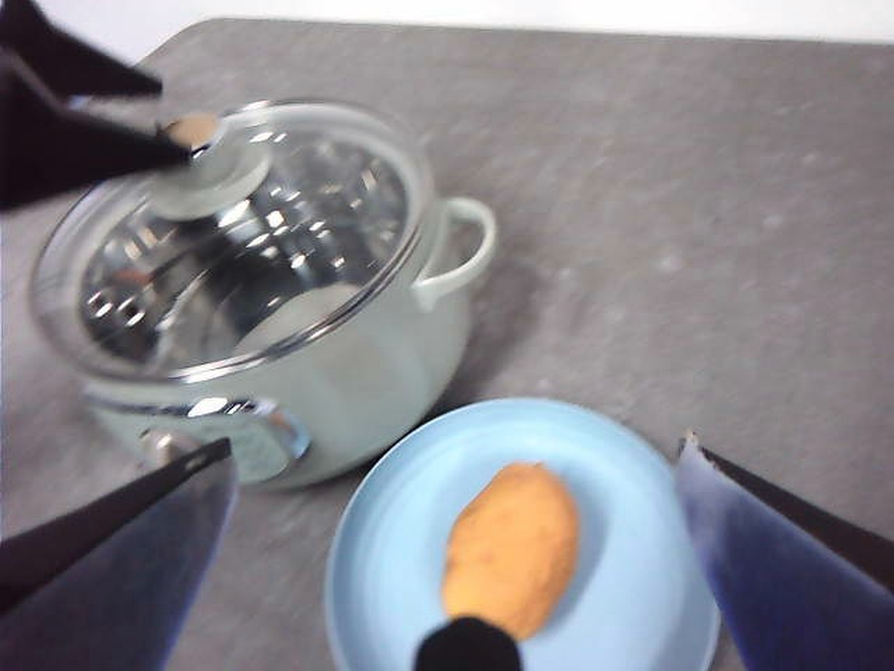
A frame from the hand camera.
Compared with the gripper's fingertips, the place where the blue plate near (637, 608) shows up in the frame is lower.
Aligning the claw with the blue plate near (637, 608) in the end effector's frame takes 0.092 m right and 0.176 m down.
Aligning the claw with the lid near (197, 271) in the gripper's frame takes 0.185 m left and 0.050 m down.
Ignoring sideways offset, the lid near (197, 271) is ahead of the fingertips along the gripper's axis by 0.322 m.
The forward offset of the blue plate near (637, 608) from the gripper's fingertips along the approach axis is 0.135 m.
